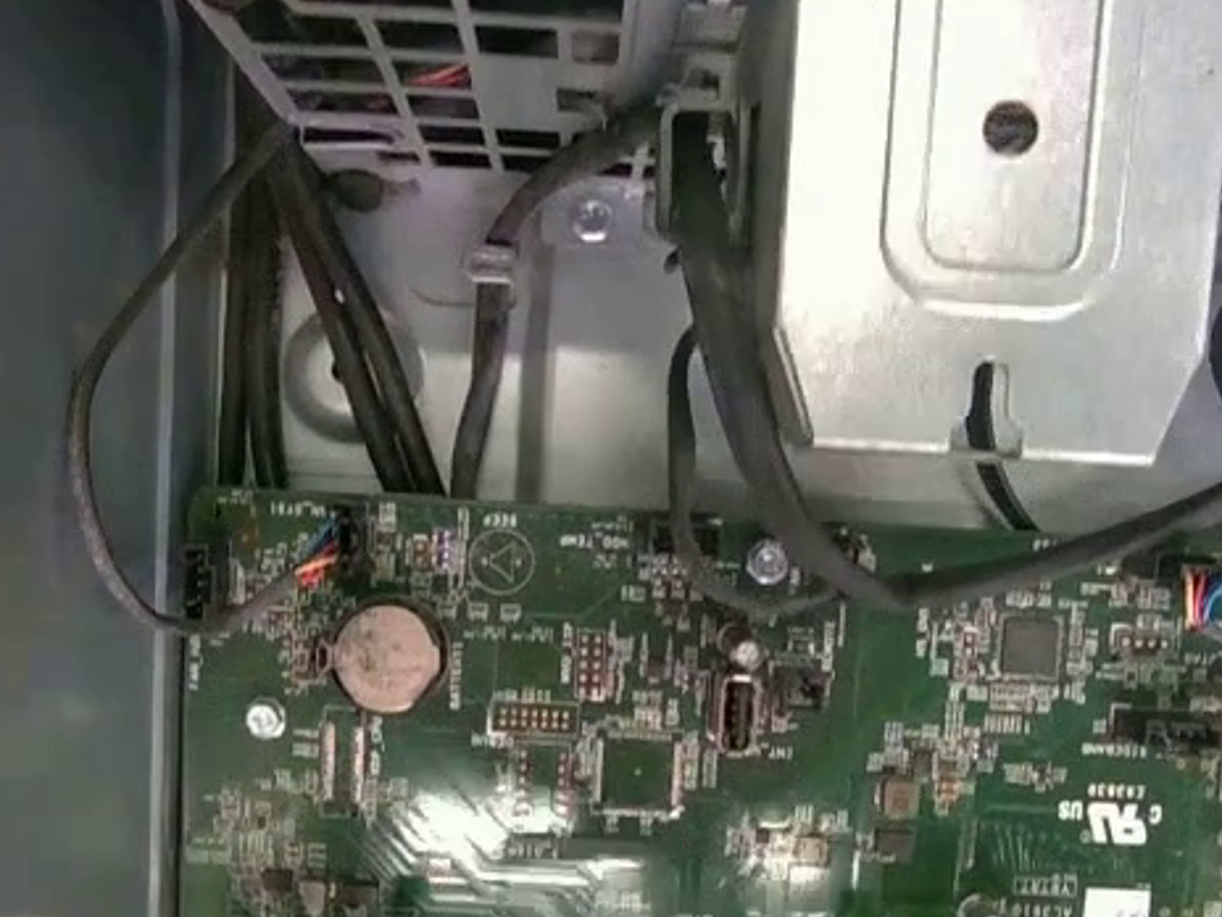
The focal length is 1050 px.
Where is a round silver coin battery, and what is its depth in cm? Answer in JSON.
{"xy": [388, 652], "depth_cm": 19.8}
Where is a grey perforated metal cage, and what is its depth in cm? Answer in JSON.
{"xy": [999, 196], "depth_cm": 11.5}
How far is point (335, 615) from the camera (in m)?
0.20
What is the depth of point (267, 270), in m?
0.21
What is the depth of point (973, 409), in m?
0.12
